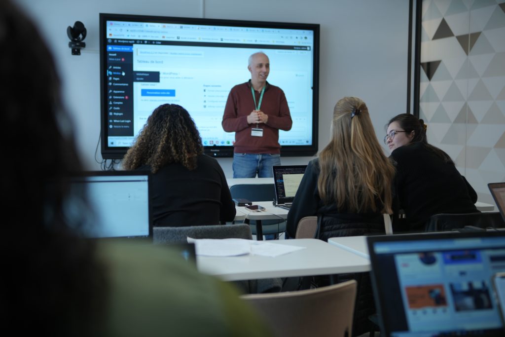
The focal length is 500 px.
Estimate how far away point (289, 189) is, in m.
3.73
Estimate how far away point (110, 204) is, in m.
2.06
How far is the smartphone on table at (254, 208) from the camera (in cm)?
351.2
